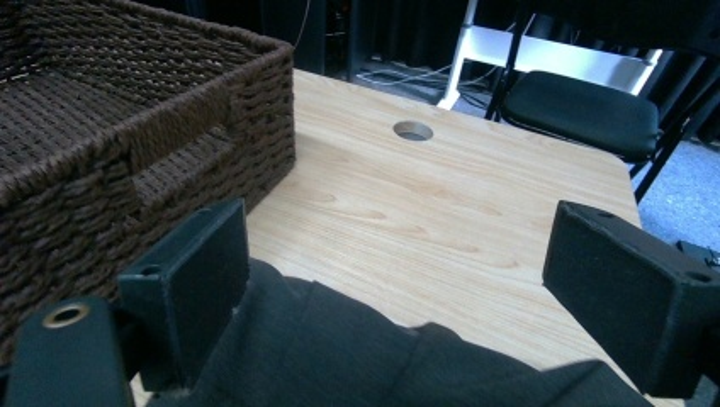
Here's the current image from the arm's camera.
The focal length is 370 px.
Q: Quick one: the chair at <586, 105> or pixel <471, 200>, which is farther out from the camera?
A: the chair at <586, 105>
B: pixel <471, 200>
A: A
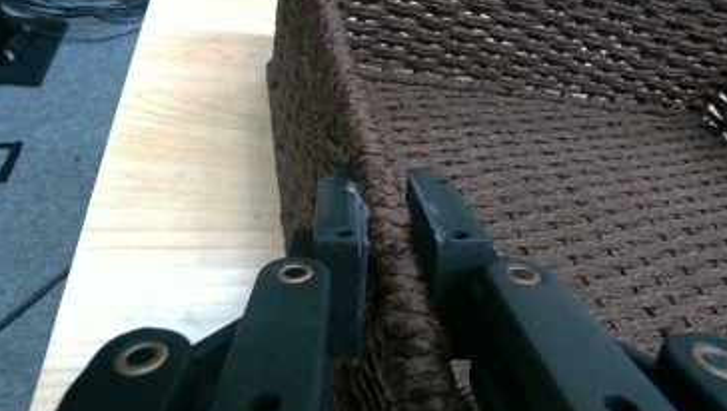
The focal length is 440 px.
Q: Quick one: the wicker basket at <560, 202> or pixel <100, 14>, which is farther out from the camera?
A: the wicker basket at <560, 202>
B: pixel <100, 14>
A: B
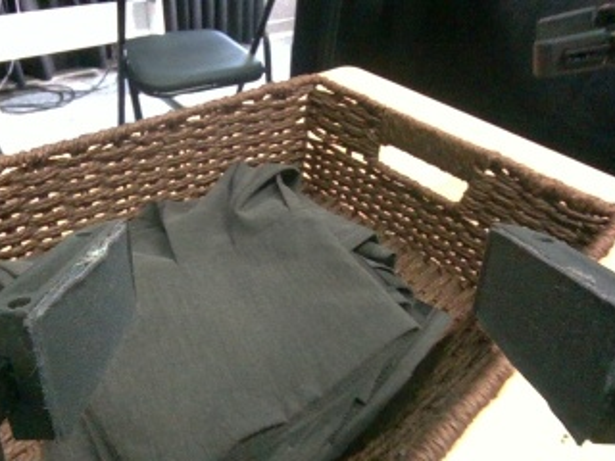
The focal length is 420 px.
Q: Quick one: pixel <243, 206> or the dark folded cloth at <245, 317>, which is farther out from the camera?
A: the dark folded cloth at <245, 317>
B: pixel <243, 206>
A: B
